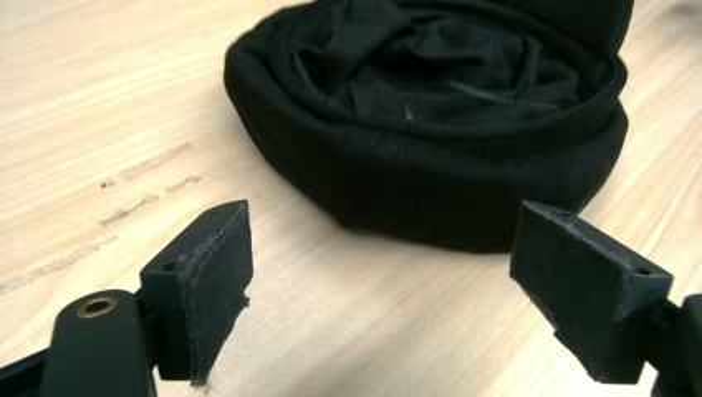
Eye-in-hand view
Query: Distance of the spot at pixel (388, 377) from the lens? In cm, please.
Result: Approximately 14.5 centimetres
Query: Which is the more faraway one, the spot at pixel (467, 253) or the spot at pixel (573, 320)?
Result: The spot at pixel (467, 253)
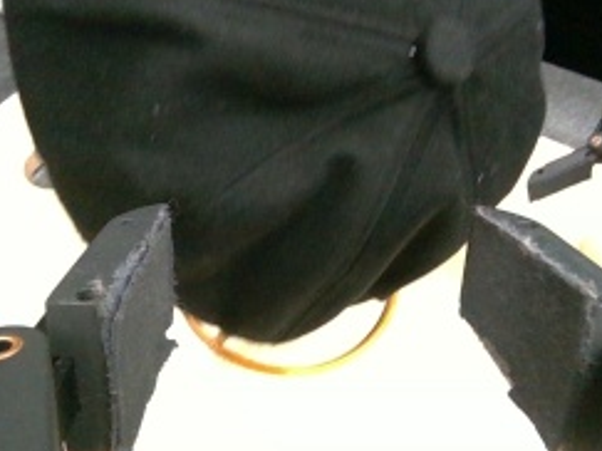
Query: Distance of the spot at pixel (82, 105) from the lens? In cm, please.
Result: Approximately 16.1 centimetres
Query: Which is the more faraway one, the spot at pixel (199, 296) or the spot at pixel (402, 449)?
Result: The spot at pixel (402, 449)
